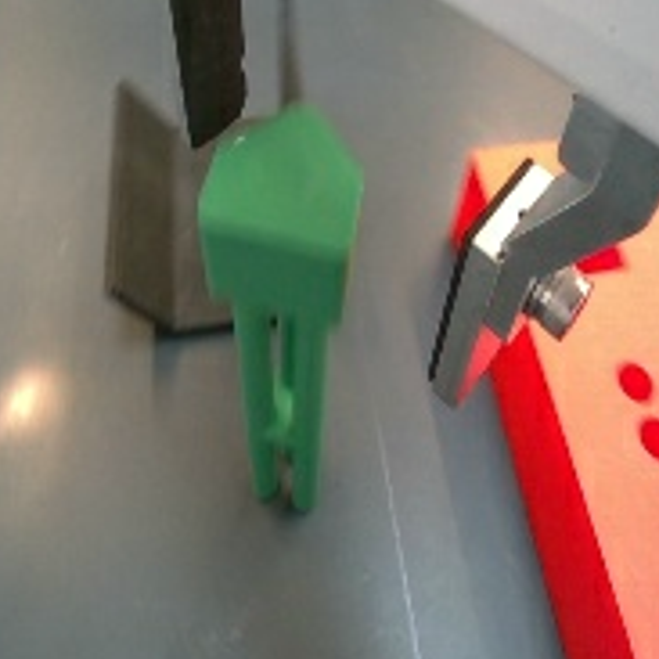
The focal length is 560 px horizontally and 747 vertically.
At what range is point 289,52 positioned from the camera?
0.310 metres

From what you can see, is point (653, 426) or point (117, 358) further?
point (117, 358)

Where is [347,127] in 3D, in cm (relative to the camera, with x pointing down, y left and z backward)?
(-10.0, -1.2, -37.5)

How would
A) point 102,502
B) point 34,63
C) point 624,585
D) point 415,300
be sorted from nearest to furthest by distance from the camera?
point 624,585, point 102,502, point 415,300, point 34,63

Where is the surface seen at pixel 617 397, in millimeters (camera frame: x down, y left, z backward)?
(22, -120, -241)

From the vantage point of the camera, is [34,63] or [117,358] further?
[34,63]

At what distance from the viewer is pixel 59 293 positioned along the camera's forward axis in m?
0.305

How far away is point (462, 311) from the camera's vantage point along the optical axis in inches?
4.87

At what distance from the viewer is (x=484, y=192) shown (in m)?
0.291

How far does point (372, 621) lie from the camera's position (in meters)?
0.244

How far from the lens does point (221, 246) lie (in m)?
0.146

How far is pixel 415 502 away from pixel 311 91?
226 millimetres

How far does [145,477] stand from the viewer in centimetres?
26.4

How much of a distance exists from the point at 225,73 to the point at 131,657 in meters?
0.183

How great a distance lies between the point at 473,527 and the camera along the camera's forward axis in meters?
0.266

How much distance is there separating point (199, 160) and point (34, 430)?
15.4 cm

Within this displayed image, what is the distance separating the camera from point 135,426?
10.83 inches

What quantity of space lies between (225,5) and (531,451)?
19.7 centimetres

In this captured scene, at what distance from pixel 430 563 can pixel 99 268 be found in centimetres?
21.4

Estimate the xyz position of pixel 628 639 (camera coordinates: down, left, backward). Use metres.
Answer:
(0.081, -0.104, -0.201)

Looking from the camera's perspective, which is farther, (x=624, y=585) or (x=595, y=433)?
(x=595, y=433)

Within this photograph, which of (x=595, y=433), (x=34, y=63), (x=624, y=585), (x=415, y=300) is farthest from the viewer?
(x=34, y=63)

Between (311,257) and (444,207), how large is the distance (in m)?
0.225
